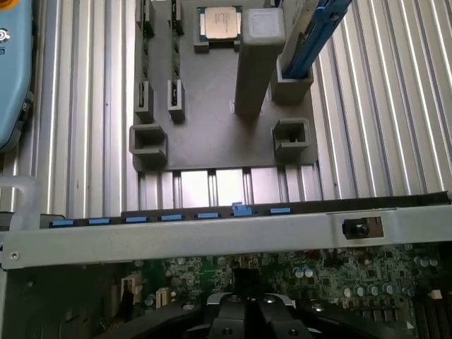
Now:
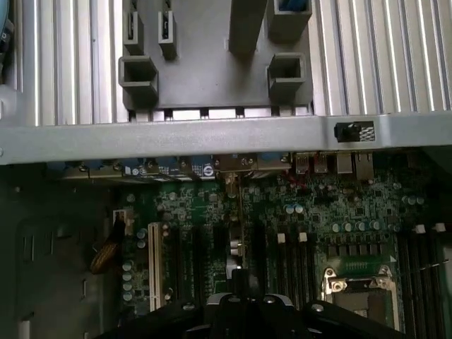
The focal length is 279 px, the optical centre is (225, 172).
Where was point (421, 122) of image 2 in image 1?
[428, 218]
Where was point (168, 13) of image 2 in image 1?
[177, 81]
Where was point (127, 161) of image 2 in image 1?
hidden
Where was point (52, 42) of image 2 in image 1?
[67, 108]
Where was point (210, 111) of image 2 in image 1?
[218, 171]
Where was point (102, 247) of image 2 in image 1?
[110, 324]
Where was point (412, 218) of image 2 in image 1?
[426, 280]
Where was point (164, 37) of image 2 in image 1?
[173, 103]
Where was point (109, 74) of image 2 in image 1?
[120, 135]
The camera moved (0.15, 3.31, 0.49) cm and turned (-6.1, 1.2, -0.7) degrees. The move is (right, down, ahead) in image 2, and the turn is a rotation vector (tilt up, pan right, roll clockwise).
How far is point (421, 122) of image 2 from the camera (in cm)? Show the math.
Same point in image 1: (428, 218)
Lens distortion: small
Corrected for the turn = (428, 218) rotated by (6.1, -1.2, 0.7) degrees = (416, 190)
Disparity in y = 190 - 122 = 68 px
Pixels from centre = 190 - 172 = 18 px
Depth = (focal length · move down - pixels from centre · move ahead) / disparity = (279 · 3.31 - 18 · 0.49) / 68 = (923.49 - 8.82) / 68 = 914.67 / 68 = 13.5 cm
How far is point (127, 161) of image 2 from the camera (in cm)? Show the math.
Same point in image 1: hidden, so can't triangulate
Depth ≈ 15.8 cm
